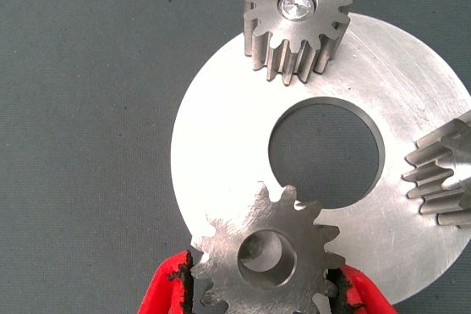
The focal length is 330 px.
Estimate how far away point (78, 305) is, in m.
0.142
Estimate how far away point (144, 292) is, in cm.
14.1
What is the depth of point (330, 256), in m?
0.086
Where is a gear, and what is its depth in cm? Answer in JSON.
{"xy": [296, 21], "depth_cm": 12.3}
